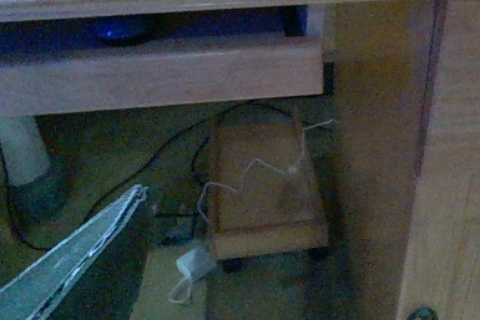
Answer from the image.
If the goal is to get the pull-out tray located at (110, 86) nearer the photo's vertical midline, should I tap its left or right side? left
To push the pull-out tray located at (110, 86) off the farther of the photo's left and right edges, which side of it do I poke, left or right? left
